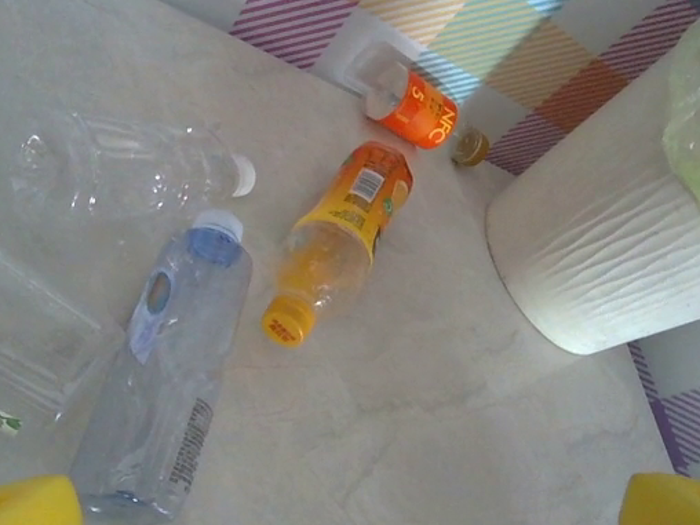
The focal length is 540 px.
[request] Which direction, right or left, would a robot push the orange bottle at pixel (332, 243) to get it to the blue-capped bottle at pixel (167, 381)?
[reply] left
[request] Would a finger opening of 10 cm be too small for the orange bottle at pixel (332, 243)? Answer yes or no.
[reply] no
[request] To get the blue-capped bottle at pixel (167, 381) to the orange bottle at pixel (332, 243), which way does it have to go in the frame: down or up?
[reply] up
